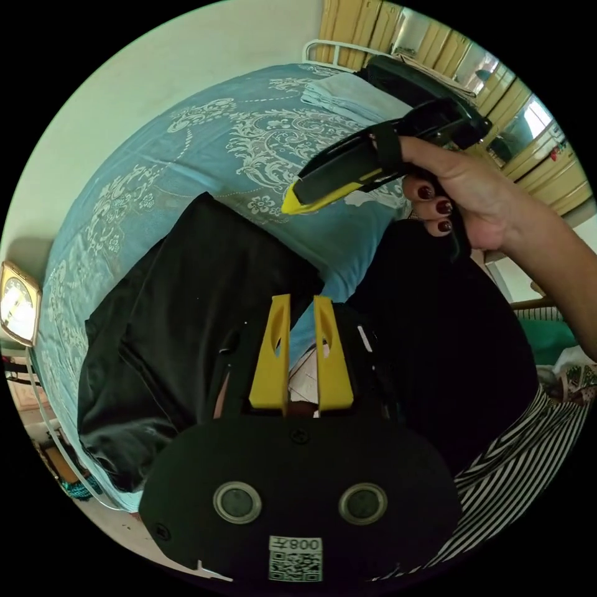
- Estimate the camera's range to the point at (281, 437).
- 4.6 centimeters
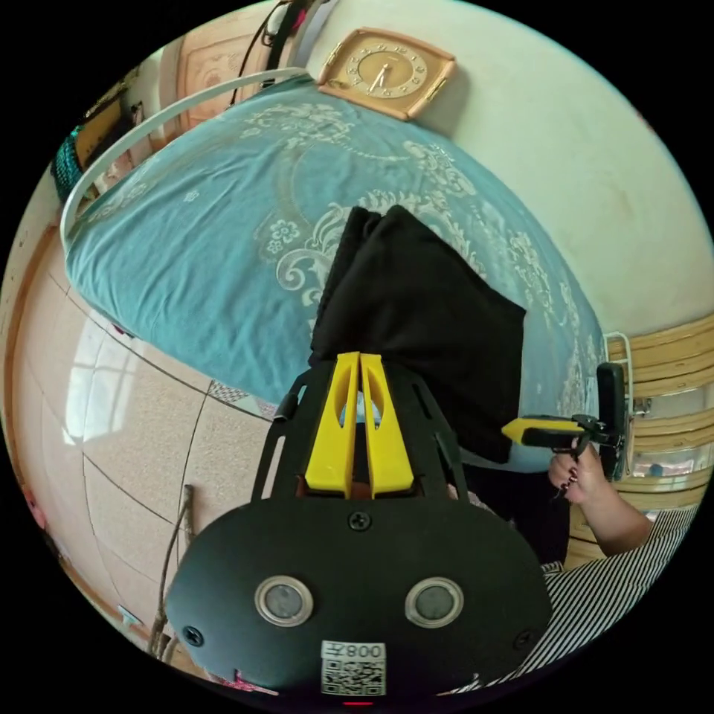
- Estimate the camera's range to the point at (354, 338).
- 21.4 centimeters
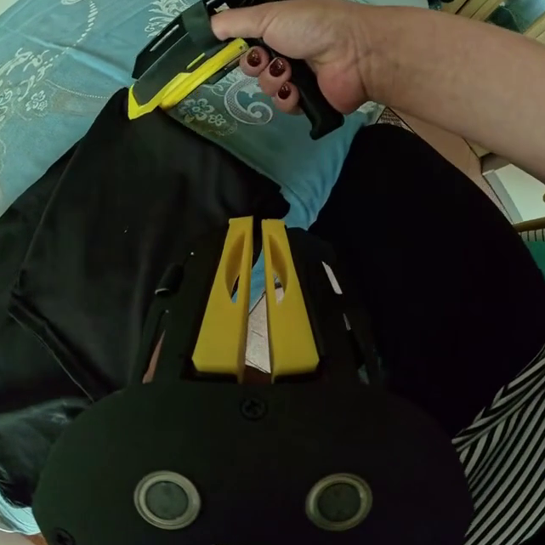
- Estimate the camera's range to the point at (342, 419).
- 5.2 centimeters
